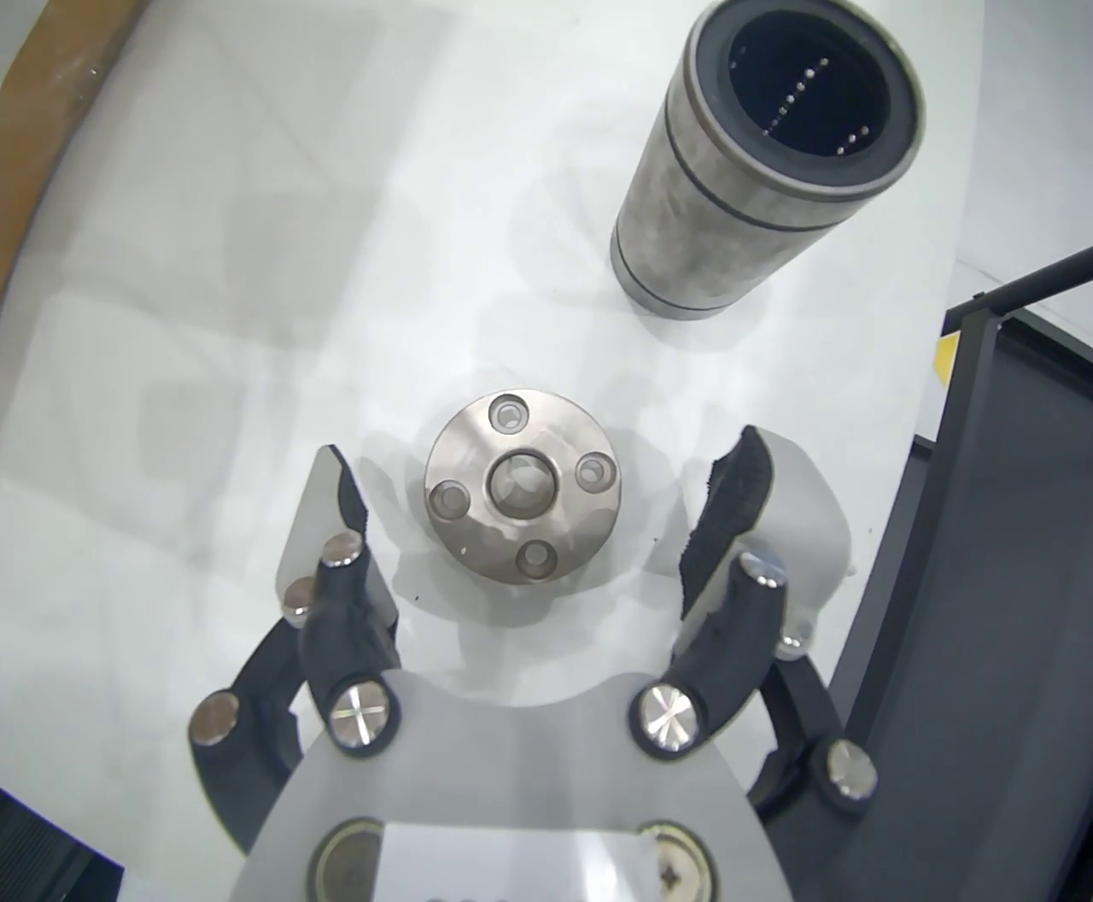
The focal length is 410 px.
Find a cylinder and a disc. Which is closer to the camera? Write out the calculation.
Cylinder: pixel (762, 164), depth ≈ 7.1 cm
Disc: pixel (523, 486), depth ≈ 12.2 cm
Compare the depths: 7.1 < 12.2
Answer: cylinder
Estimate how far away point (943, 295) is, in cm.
14.0
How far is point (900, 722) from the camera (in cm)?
31.5
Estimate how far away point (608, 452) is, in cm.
11.9
